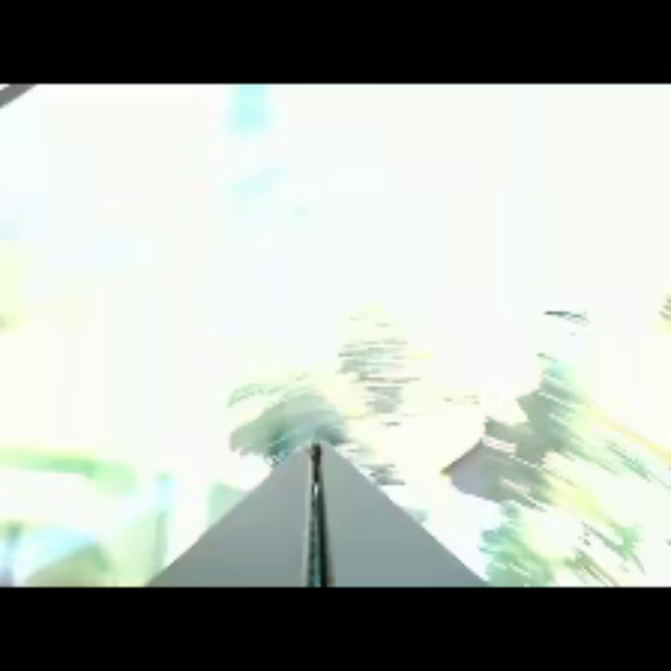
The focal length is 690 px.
3D distance between the spot at pixel (339, 477) and the spot at pixel (289, 552) (millimetres): 31
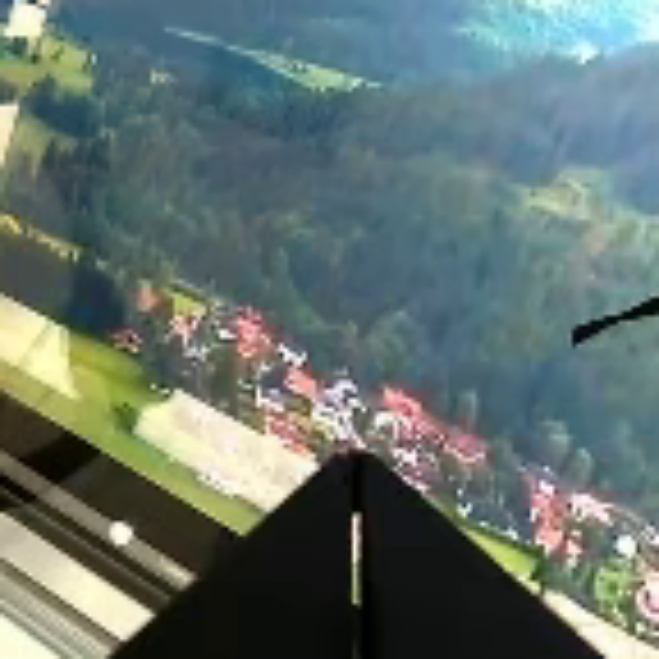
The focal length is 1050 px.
3D distance between the spot at pixel (125, 194) and the spot at pixel (496, 491) (millimetres): 254
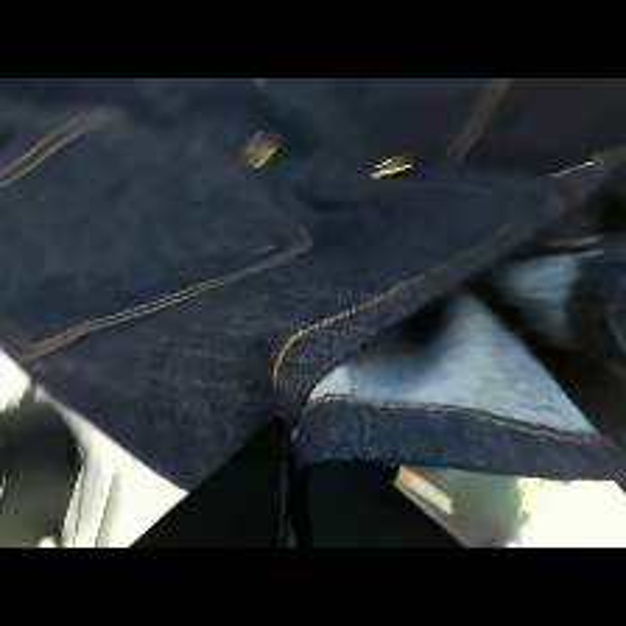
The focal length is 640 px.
3D distance between the spot at pixel (222, 479) and the spot at pixel (227, 496) (millimetres): 7
